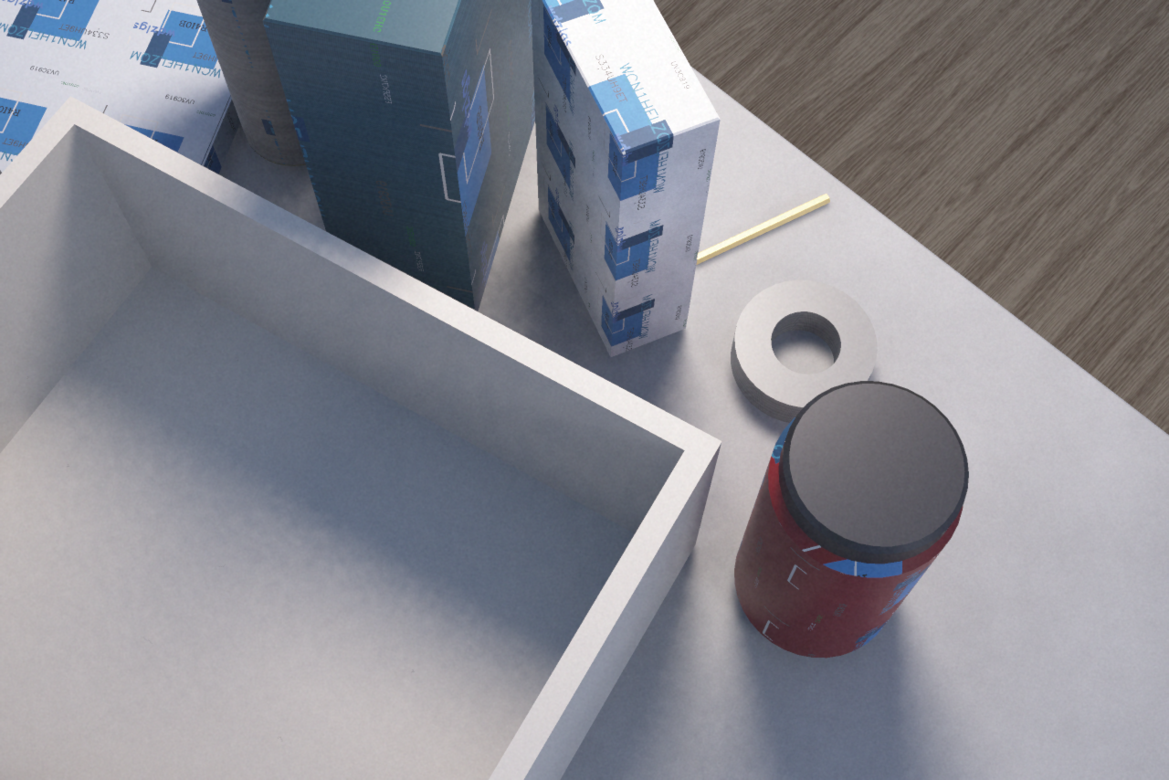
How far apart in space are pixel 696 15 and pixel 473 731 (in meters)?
1.47

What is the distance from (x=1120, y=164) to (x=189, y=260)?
1.47 meters

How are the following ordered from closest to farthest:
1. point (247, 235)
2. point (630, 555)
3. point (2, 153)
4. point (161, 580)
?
1. point (630, 555)
2. point (247, 235)
3. point (161, 580)
4. point (2, 153)

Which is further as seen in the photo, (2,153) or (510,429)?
(2,153)

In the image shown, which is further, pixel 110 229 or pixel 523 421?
pixel 110 229

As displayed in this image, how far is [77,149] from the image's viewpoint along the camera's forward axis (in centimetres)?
58.4

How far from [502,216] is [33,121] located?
233mm

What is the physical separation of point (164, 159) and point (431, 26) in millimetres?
138

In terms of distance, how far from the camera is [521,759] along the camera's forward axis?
0.47 meters

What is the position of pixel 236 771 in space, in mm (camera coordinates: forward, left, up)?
(584, 142, -156)

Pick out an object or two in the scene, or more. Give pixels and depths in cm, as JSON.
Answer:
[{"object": "box", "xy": [621, 162], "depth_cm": 51.9}]

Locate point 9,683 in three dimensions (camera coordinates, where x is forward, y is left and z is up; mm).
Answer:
(598, 241, -123)

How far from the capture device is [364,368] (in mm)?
637

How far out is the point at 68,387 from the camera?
0.66 metres

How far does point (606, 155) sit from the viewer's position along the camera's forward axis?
536 millimetres

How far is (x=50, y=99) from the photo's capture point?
27.51 inches

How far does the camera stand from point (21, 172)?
56.5cm

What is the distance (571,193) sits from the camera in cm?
61.7
